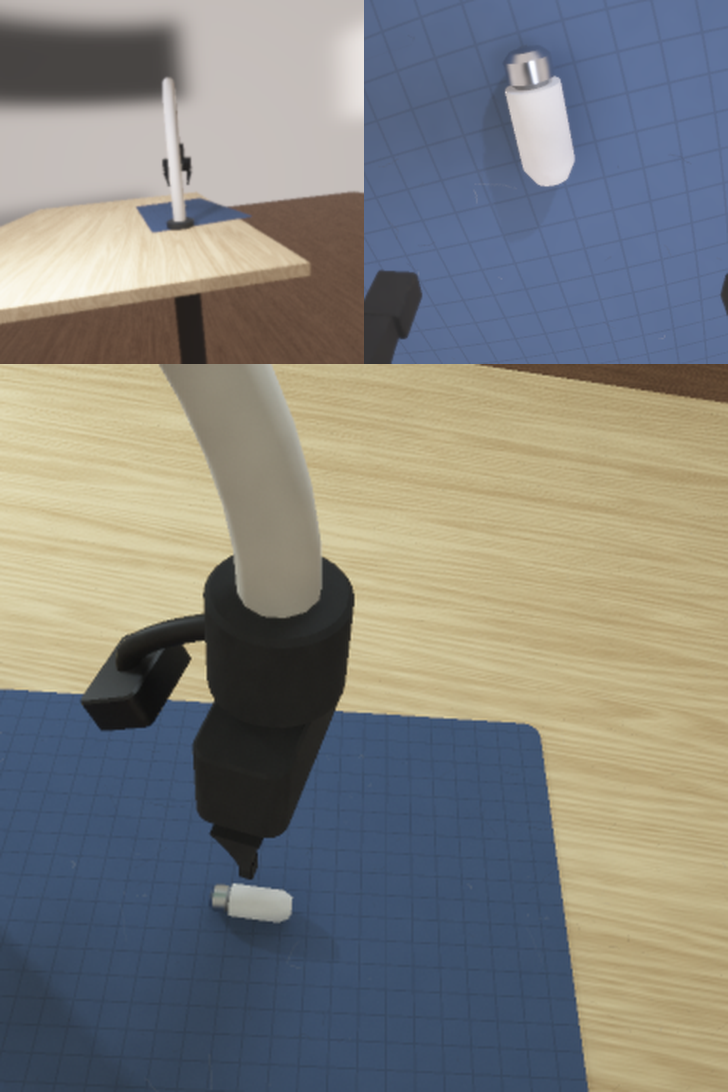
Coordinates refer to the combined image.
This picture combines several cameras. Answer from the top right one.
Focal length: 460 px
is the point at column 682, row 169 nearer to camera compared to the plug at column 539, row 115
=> nope
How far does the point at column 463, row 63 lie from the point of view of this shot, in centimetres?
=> about 18.0 centimetres
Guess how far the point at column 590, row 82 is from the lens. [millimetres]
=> about 183 millimetres
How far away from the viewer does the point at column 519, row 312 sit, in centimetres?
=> about 24.4 centimetres
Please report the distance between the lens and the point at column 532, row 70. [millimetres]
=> about 161 millimetres
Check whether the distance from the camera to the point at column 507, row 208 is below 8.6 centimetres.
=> nope
